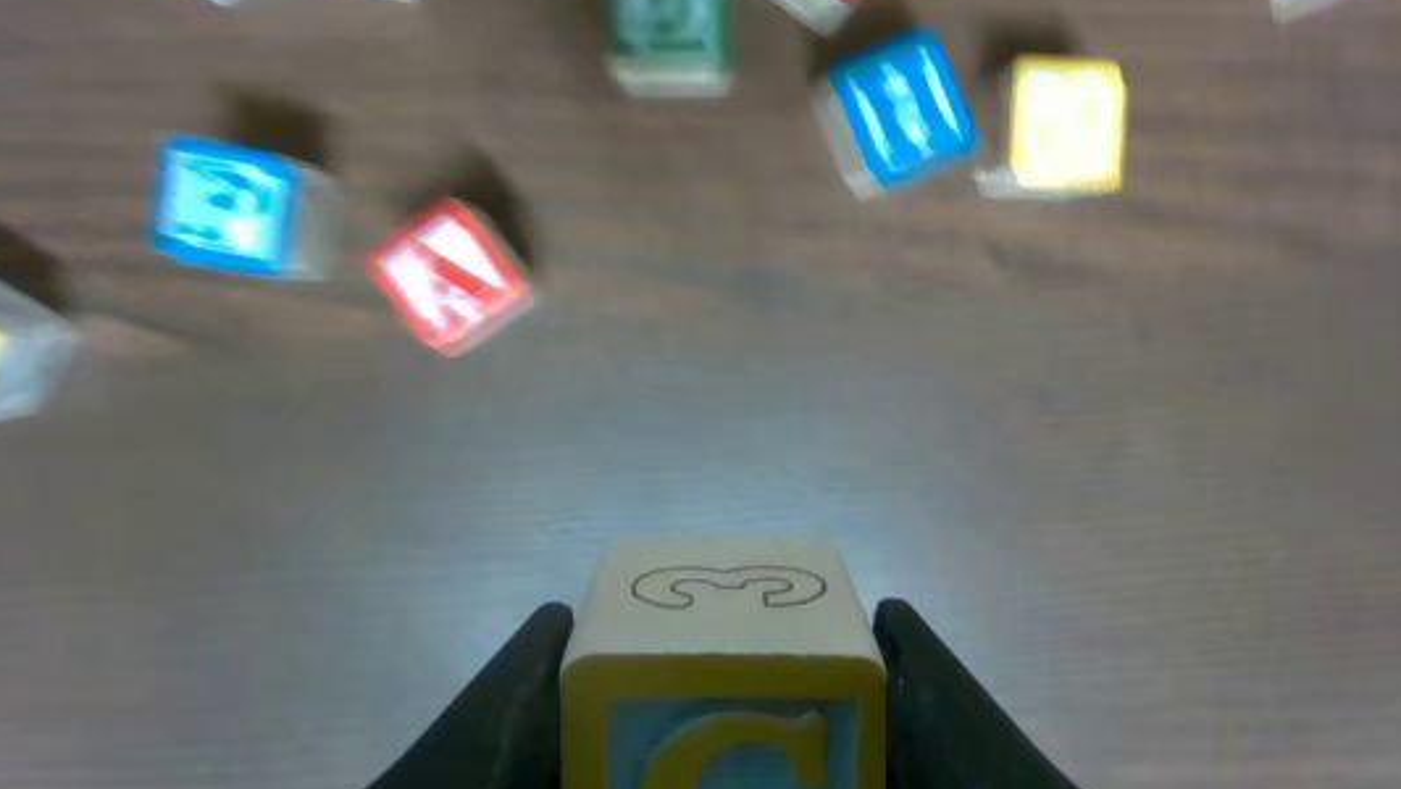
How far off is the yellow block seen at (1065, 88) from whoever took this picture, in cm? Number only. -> 22.6
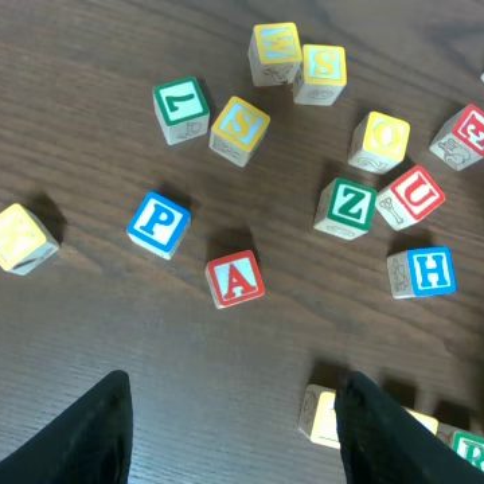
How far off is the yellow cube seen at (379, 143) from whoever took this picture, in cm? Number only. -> 29.5
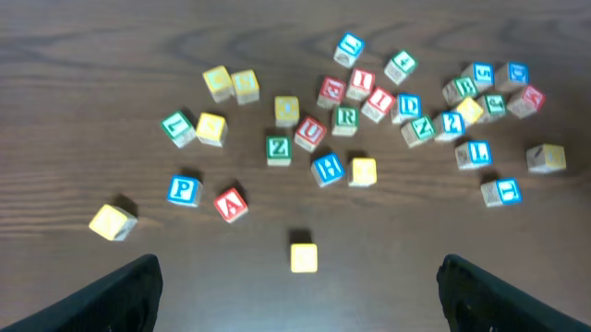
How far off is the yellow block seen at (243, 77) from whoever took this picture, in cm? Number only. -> 39.3
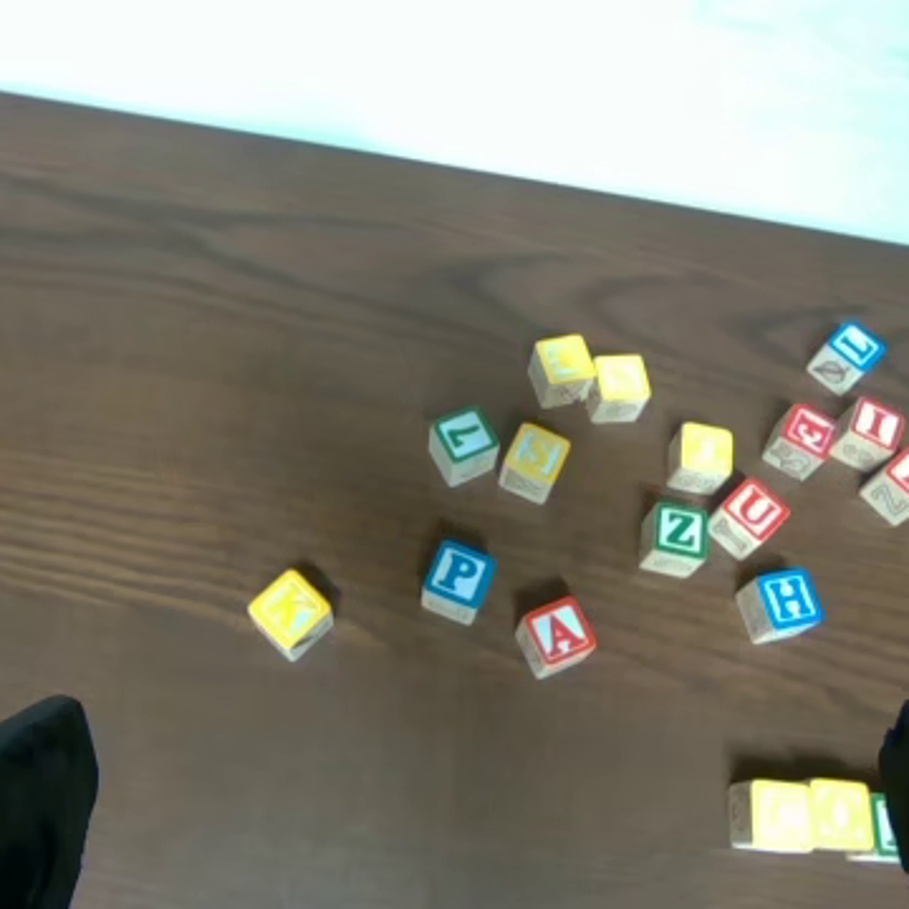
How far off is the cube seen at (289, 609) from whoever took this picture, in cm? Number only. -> 40.7
